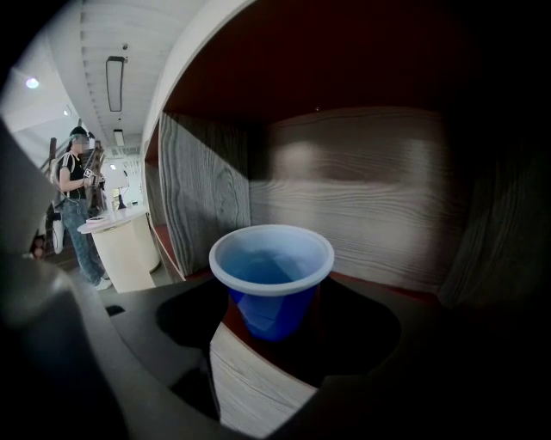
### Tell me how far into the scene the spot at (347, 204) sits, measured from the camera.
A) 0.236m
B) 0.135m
B

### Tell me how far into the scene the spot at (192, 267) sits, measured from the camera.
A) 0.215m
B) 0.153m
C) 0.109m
B

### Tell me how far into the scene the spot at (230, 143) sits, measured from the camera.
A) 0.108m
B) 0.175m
B

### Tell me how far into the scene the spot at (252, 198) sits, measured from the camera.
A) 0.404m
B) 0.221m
B

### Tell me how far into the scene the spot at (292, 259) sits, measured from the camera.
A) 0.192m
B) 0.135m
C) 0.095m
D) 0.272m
C

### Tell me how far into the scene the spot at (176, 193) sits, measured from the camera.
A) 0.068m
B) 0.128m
B

